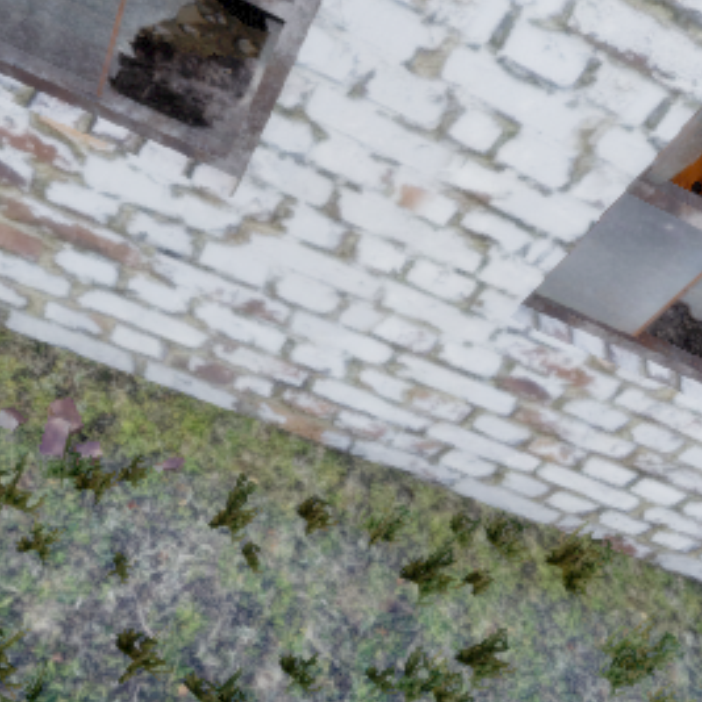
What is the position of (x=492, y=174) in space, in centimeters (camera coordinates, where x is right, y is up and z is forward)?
(68, 83, 384)

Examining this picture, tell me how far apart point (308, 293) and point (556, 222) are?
145 cm

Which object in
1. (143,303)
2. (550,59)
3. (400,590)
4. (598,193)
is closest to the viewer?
(550,59)

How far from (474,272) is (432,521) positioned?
2170mm

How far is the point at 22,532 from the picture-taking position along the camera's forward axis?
4.82 m

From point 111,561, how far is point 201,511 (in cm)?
58

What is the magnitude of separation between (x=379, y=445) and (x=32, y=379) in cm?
219

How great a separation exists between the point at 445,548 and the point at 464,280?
1.88 metres

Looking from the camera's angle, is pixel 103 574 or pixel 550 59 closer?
pixel 550 59

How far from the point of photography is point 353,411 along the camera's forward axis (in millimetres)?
5489

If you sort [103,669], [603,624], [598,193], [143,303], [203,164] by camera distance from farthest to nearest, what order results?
[603,624], [143,303], [103,669], [203,164], [598,193]

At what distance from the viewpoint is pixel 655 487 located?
5595 millimetres

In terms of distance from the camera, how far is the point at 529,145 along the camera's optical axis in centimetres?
367

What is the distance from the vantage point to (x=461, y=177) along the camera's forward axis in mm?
3884

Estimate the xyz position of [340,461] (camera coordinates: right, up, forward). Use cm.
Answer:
(-4, -72, 582)

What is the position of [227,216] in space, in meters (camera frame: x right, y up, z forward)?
(-0.61, 0.70, 4.36)

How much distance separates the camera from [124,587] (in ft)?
16.0

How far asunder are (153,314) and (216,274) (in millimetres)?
581

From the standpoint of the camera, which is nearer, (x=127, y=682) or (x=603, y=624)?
(x=127, y=682)

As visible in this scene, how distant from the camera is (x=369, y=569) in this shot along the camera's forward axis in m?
5.47

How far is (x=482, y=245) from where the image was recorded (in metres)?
4.19

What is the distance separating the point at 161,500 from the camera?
5204 mm

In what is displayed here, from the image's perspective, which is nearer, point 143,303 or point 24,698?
point 24,698
